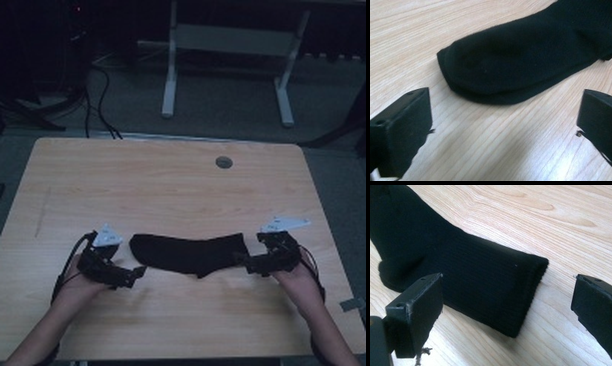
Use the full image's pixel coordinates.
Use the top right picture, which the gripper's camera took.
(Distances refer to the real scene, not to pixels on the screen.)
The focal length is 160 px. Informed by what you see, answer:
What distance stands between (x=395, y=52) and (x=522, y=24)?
0.401ft

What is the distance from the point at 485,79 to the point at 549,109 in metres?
0.06

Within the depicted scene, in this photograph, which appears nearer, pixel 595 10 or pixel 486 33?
pixel 486 33

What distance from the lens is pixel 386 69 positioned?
138 mm

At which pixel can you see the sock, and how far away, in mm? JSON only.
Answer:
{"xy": [510, 59], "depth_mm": 152}

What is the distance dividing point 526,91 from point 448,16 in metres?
0.12

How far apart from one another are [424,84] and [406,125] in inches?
2.89

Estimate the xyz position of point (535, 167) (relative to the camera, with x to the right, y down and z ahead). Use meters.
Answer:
(0.032, 0.056, 0.118)

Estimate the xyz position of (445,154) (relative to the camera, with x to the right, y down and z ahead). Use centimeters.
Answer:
(-3.2, 4.4, 11.3)

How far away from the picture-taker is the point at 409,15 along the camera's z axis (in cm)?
17.4

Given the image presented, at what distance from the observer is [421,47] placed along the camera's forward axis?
0.510ft

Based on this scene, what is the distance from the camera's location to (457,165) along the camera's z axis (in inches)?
4.37

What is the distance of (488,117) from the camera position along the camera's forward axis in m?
0.13

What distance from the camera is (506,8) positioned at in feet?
0.67

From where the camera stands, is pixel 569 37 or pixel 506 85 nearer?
pixel 506 85

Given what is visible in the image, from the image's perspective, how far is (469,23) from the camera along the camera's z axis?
0.18m

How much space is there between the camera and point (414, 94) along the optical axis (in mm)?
83

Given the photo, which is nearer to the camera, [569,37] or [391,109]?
[391,109]
